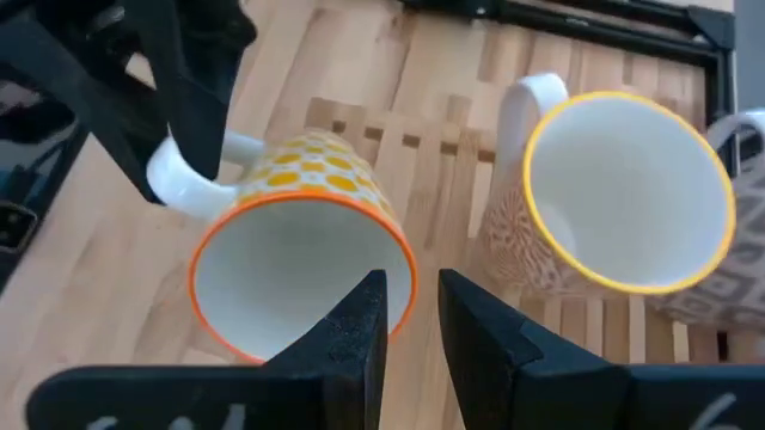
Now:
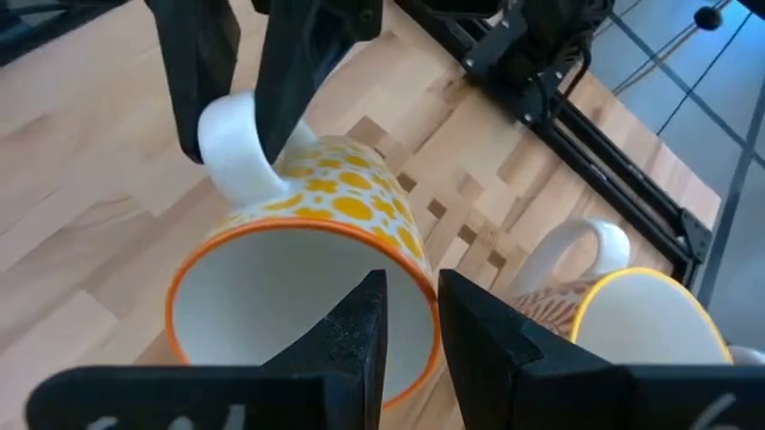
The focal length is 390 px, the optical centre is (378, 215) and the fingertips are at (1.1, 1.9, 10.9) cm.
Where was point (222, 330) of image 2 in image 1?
[246, 306]
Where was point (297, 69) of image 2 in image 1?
[191, 103]
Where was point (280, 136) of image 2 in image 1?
[210, 158]
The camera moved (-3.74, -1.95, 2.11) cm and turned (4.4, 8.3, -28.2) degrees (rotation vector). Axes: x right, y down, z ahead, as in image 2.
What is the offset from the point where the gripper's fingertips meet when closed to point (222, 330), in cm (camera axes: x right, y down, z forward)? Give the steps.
Same point in image 1: (246, 306)
Lens distortion: small
Without the rotation = (246, 306) rotated by (-4.4, -8.3, 28.2) degrees = (141, 250)
Shift in x = 141 - 222 = -81 px
Pixels from centre = 141 - 378 = -237 px
Depth = (focal length * move right - pixels from centre * move ahead) / shift = (390 * (-3.74) - (-237) * 2.11) / (-81) = (-1458.6 - (-500.07)) / (-81) = -958.53 / (-81) = 11.8 cm
Right of the camera = (x - centre x) * depth / focal length = (222 - 378) * 11.8 / 390 = -4.7 cm
Down from the camera = (y - centre y) * depth / focal length = (330 - 215) * 11.8 / 390 = 3.5 cm
From the fingertips = (right, down, depth) - fingertips = (-4.7, 3.5, 11.8) - (1.1, 1.9, 10.9) = (-5.8, 1.6, 0.9) cm
Between the fingers? no
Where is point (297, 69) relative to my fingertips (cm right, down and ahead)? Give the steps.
Same point in image 1: (191, 103)
Lens distortion: small
Without the rotation = (191, 103) rotated by (-4.4, -8.3, 28.2) degrees = (199, 36)
Shift in x = 199 - 297 = -98 px
Pixels from centre = 199 - 378 = -179 px
Depth = (focal length * move right - pixels from centre * move ahead) / shift = (390 * (-3.74) - (-179) * 2.11) / (-98) = (-1458.6 - (-377.69)) / (-98) = -1080.91 / (-98) = 11.0 cm
Right of the camera = (x - centre x) * depth / focal length = (297 - 378) * 11.0 / 390 = -2.3 cm
Down from the camera = (y - centre y) * depth / focal length = (69 - 215) * 11.0 / 390 = -4.1 cm
From the fingertips = (right, down, depth) - fingertips = (-2.3, -4.1, 11.0) - (1.1, 1.9, 10.9) = (-3.4, -6.0, 0.1) cm
Between the fingers? no
